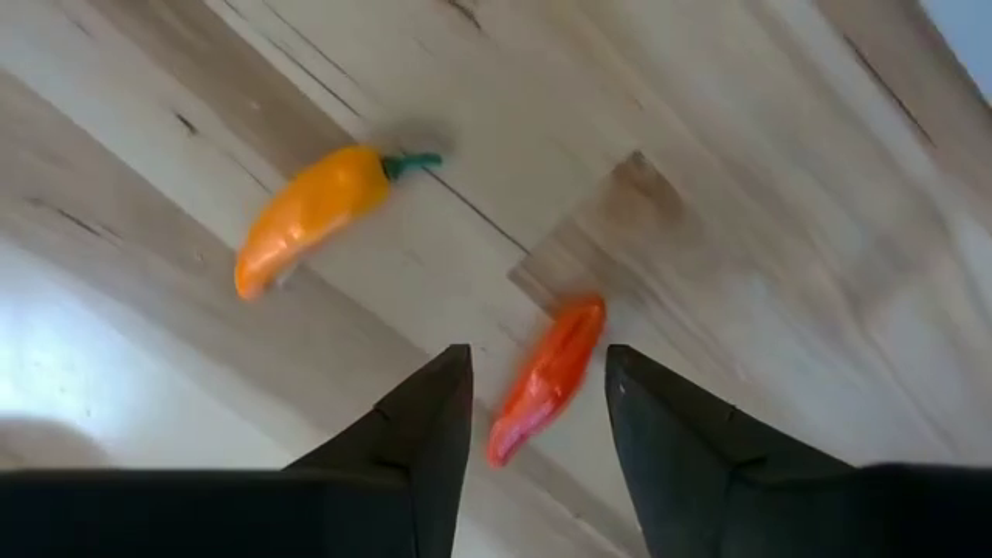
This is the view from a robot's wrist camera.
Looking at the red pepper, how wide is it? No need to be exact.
14 mm
